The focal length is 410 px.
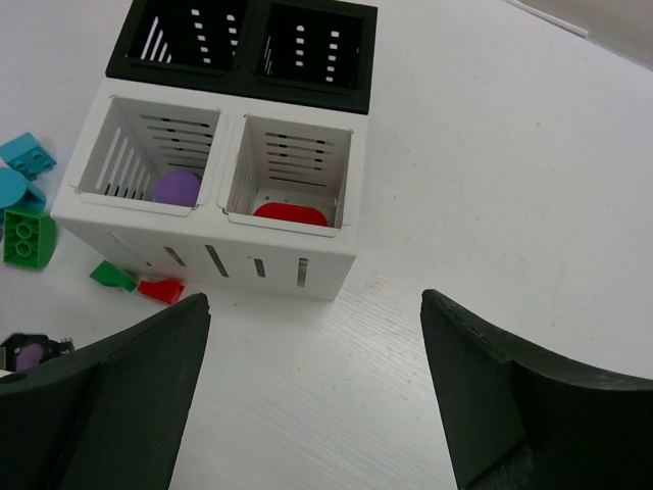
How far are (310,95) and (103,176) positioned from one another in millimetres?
154

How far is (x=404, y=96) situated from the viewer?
1.511ft

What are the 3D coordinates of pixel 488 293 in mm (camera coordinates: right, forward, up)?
(153, 386, -44)

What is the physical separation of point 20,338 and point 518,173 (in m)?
0.458

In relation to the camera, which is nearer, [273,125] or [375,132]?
[273,125]

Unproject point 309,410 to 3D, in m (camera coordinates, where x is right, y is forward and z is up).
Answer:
(-0.016, 0.336, -0.136)

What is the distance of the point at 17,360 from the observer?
8.67 inches

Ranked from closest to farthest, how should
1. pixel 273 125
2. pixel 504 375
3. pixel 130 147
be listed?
pixel 504 375 < pixel 273 125 < pixel 130 147

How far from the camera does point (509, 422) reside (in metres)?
0.076

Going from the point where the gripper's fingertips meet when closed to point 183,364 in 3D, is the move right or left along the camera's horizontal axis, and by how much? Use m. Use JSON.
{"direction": "left", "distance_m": 0.039}

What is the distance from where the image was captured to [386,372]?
35.2cm

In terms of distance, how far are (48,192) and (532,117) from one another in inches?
20.57

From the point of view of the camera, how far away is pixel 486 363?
0.285 feet

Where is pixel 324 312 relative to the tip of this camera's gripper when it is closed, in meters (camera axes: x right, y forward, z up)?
(0.002, 0.217, -0.040)

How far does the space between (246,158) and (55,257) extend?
0.692ft

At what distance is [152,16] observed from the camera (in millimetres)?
314

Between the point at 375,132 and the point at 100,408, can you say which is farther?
the point at 375,132

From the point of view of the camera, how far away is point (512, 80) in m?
0.485

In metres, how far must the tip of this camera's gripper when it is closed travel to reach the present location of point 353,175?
0.138

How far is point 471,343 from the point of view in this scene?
95 millimetres

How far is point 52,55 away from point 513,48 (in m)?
0.542

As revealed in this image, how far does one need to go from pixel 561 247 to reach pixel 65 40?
0.582 m

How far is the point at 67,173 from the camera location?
25.0 cm

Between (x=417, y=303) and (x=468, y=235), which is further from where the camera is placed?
(x=468, y=235)

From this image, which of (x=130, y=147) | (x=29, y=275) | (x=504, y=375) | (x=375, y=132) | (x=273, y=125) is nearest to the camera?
(x=504, y=375)

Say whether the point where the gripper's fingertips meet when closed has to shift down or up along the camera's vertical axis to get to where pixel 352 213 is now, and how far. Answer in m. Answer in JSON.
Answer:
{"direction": "up", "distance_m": 0.041}

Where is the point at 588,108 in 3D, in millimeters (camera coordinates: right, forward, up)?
(313, 480, 168)
